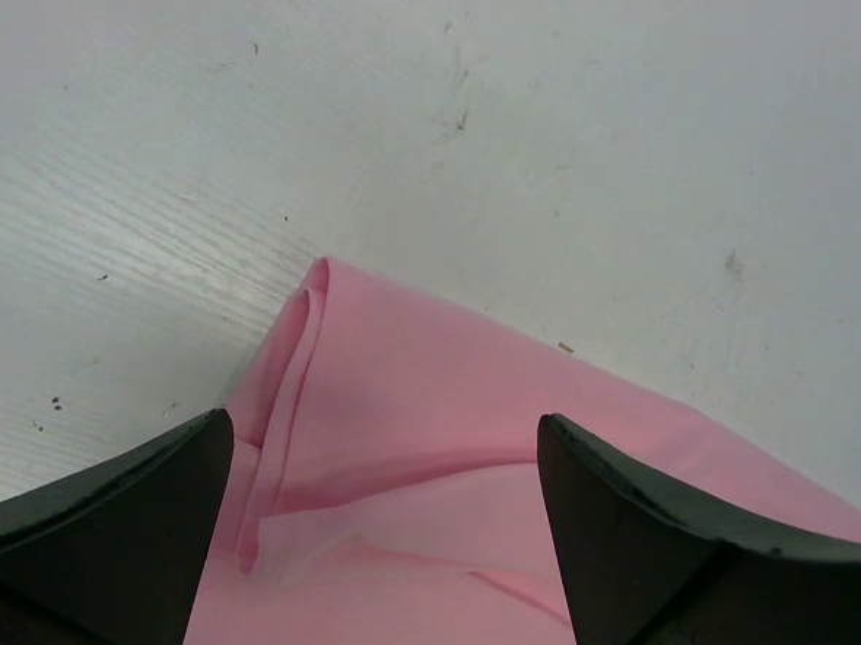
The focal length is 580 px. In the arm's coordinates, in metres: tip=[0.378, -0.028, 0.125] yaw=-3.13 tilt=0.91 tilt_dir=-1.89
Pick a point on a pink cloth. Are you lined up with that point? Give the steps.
Pink cloth: pixel (381, 568)
Going straight down, the gripper lands at: (301, 387)
Gap right in the picture ≈ 0.038 m
Gap up in the picture ≈ -0.085 m
Picture right, in the arm's axes = (cos(yaw), sin(yaw)) = (cos(-3.13), sin(-3.13)) = (-1.000, -0.012)
Picture up, in the arm's axes = (-sin(yaw), cos(yaw)) = (0.012, -1.000)
Move = gap right · picture right + gap up · picture up = 0.038 · (-1.000, -0.012) + (-0.085) · (0.012, -1.000) = (-0.039, 0.085) m
Target = tip + move = (0.378, -0.028) + (-0.039, 0.085) = (0.339, 0.057) m
Length of the move = √((-0.039)² + 0.085²) = 0.094 m
Lined up (within 0.02 m)? 0.094 ≥ 0.02, so no
